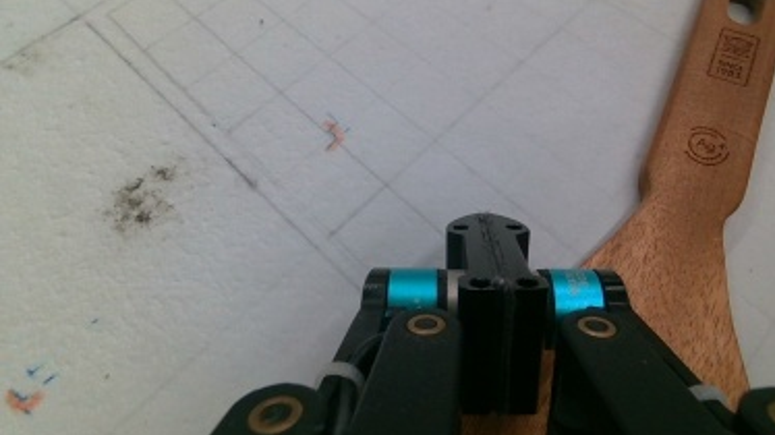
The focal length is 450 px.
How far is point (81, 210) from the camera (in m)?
0.125
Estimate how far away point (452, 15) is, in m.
0.149
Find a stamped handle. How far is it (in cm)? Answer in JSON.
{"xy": [699, 158], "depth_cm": 12.2}
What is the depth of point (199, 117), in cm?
13.6
